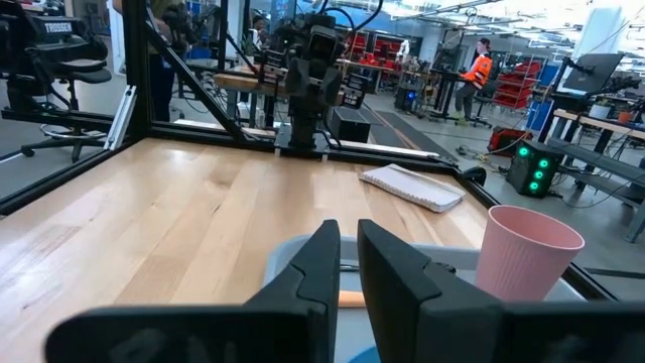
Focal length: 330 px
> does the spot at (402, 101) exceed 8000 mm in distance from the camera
nope
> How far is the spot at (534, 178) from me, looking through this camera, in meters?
Its depth is about 3.33 m.
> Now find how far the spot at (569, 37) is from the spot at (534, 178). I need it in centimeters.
roughly 240 cm
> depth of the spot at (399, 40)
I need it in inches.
191 in.
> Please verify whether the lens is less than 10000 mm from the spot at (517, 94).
yep
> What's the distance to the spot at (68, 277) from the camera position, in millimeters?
299 mm from the camera.
